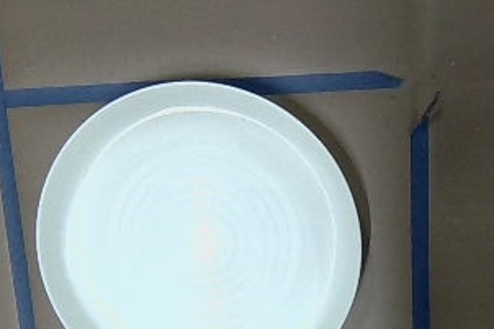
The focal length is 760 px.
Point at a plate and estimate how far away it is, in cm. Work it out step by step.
Pixel: (202, 256)
Edge pixels: (36, 242), (360, 242)
Size in the image = 360 - 36 = 324 px
True size: about 18.4 cm
Distance = focal length * true size / size in the image = 760 * 18.4 / 324 = 43.2 cm
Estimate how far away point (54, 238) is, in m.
0.431
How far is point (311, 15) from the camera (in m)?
0.406
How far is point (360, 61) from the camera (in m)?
0.409
